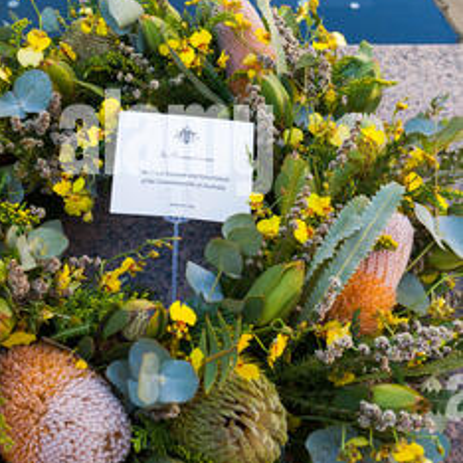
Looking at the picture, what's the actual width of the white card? 0.11 meters
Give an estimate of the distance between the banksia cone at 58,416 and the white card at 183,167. 0.22 meters
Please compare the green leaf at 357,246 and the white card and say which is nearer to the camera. the green leaf
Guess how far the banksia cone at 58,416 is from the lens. 0.51 meters
